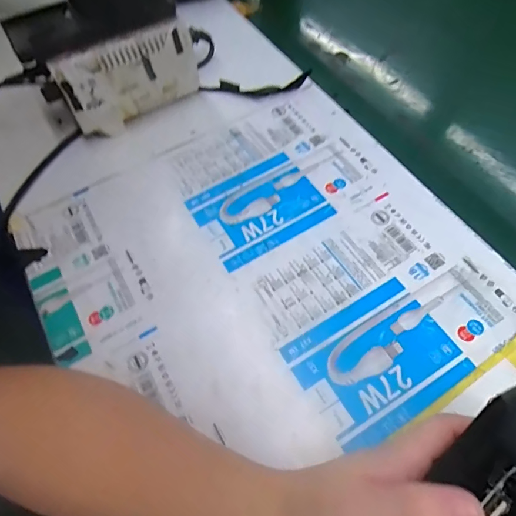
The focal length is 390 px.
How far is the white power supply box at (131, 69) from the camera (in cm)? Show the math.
Opposite edges: (64, 99), (194, 54)
Actual size ≈ 15.2 cm
Size in the image = √((194 - 64)² + (99 - 54)²) = 138 px
Distance from the camera = focal length × actual size / size in the image = 390 × 15.2 / 138 = 43.0 cm
